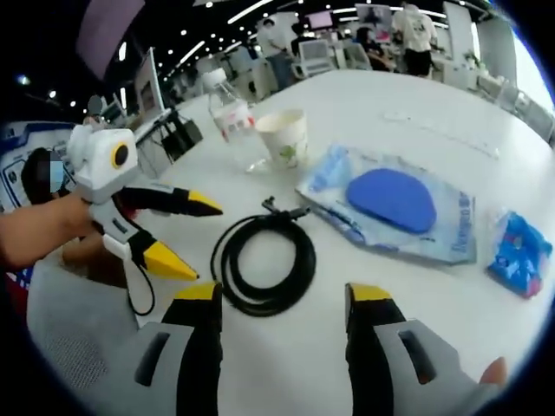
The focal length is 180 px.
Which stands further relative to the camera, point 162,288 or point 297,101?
point 297,101

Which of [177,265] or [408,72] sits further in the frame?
[408,72]

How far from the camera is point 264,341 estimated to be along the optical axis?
0.422 ft

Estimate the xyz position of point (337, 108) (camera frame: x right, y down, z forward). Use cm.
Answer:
(13.9, -23.6, 39.4)

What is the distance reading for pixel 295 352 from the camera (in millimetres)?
116

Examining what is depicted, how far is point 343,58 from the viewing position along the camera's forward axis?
2.53 m

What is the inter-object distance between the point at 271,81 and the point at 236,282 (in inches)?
166.75

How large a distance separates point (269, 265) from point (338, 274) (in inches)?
2.76

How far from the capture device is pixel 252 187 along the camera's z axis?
0.27 metres

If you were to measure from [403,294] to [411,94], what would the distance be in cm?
57.3

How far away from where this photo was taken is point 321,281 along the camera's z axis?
15.5 centimetres

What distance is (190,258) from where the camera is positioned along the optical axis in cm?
21.6

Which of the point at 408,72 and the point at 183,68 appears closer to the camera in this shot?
the point at 408,72

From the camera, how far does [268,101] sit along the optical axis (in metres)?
0.59

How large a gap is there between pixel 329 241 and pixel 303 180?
0.256 feet

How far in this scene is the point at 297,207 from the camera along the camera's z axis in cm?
22.3

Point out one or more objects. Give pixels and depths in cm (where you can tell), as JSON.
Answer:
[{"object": "small blue packet", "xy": [520, 251]}, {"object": "monitor", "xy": [147, 82], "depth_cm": 39.3}, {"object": "clear water bottle", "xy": [230, 113]}, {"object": "paper cup", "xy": [286, 137], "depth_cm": 21.5}, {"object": "coiled black cable", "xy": [305, 260]}, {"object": "white round table", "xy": [416, 95], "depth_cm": 37.4}]

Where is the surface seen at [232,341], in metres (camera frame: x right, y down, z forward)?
(-0.046, 0.130, 0.133)
